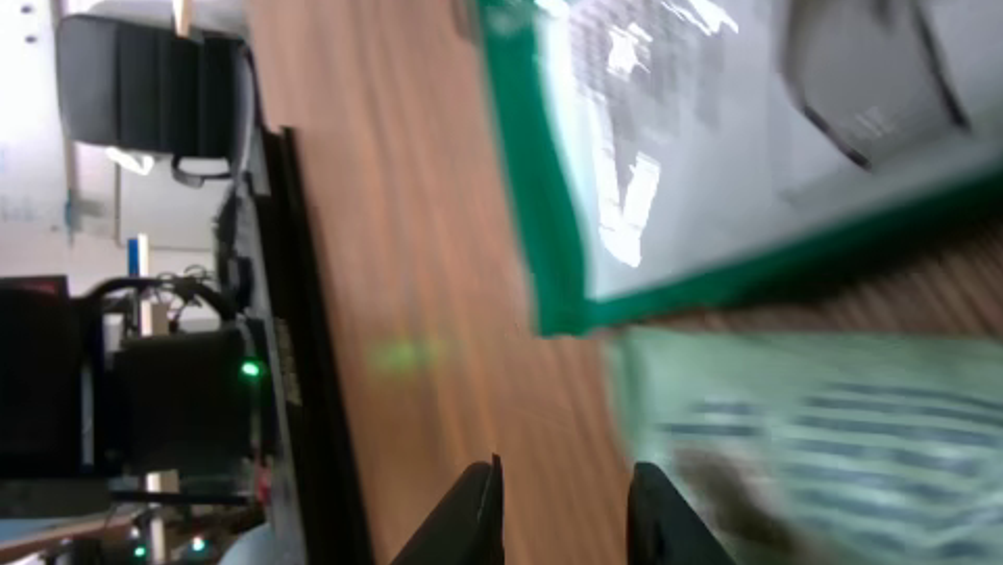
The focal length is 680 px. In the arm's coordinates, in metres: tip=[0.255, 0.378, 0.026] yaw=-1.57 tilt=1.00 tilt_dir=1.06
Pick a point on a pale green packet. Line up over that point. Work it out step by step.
Pale green packet: pixel (999, 480)
Going straight down, the gripper lands at: (681, 463)
Error right in the image ~ 0.046 m
Error up in the image ~ 0.010 m, ignoring height (the point only appears below the landing spot because of the viewpoint)
Image right, in the arm's axes = (cos(yaw), sin(yaw)) = (cos(-1.57), sin(-1.57)) = (0.001, -1.000)
Image up, in the arm's axes = (-sin(yaw), cos(yaw)) = (1.000, 0.001)
Move = error right * image right + error up * image up = 0.046 * (0.001, -1.000) + 0.010 * (1.000, 0.001) = (0.010, -0.046) m
Target = tip + move = (0.255, 0.378) + (0.010, -0.046) = (0.265, 0.332) m
Distance to move = sqrt(0.010**2 + (-0.046)**2) = 0.047 m
Lined up to begin with (within 0.02 m)? 0.047 >= 0.02, so no
